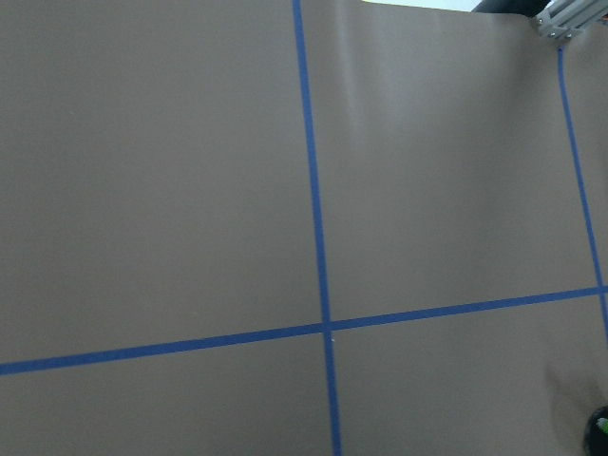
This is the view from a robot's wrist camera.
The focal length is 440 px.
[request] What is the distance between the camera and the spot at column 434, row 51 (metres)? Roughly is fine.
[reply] around 0.58 metres
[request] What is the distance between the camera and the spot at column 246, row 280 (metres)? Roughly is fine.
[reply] around 0.46 metres
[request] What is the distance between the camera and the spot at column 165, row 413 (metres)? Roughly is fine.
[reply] around 0.42 metres
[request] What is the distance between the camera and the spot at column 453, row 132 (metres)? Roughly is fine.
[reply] around 0.57 metres
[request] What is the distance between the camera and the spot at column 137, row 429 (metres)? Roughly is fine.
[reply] around 0.41 metres
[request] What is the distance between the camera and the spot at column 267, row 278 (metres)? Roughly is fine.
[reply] around 0.47 metres
